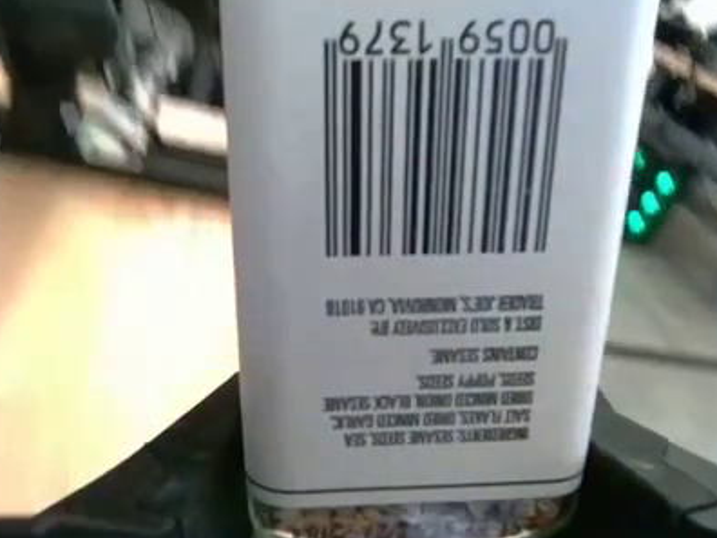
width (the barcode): 2.4 cm
